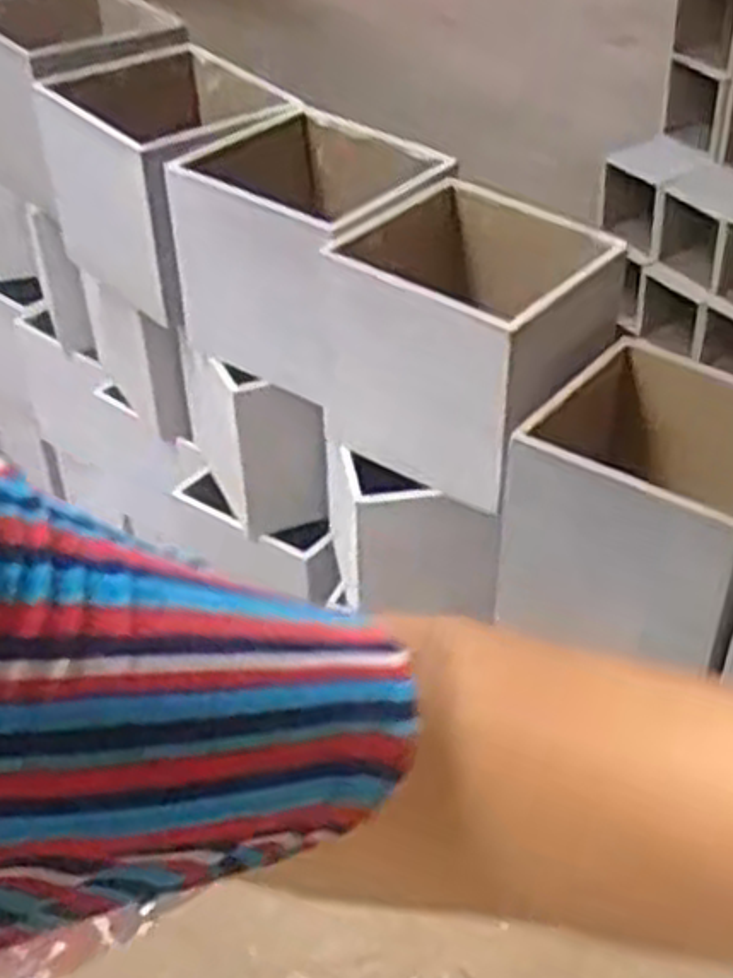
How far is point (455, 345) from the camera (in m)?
0.558
